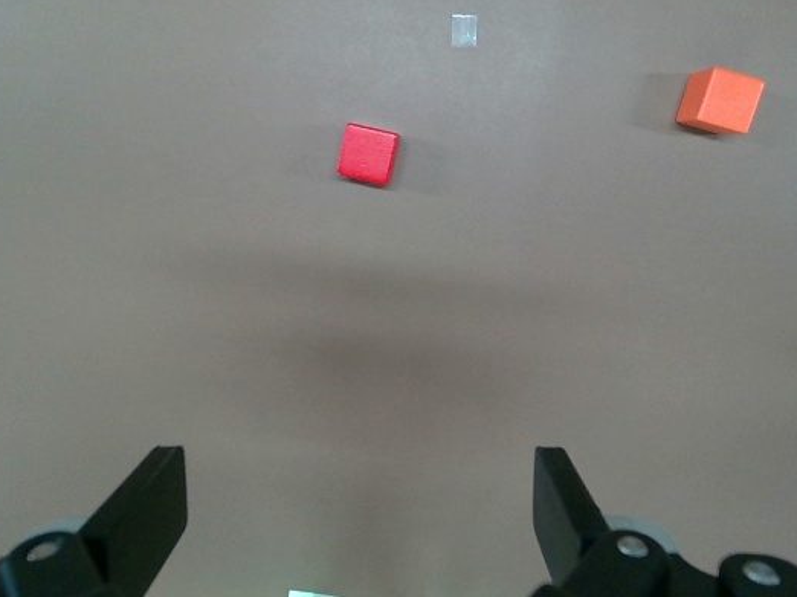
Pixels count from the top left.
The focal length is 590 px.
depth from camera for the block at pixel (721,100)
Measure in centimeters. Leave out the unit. 52.6
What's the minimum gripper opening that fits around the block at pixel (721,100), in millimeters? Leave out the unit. 61
